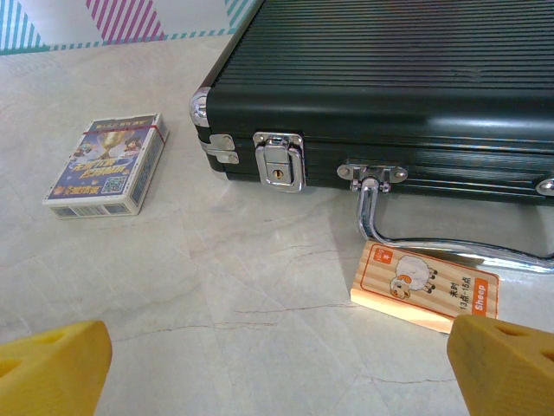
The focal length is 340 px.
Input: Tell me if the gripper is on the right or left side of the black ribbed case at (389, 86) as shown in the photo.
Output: left
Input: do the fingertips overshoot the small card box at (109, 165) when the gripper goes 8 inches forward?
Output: yes
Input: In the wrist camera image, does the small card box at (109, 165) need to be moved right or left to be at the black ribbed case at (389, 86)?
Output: right
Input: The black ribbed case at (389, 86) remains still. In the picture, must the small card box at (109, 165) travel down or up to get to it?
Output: up
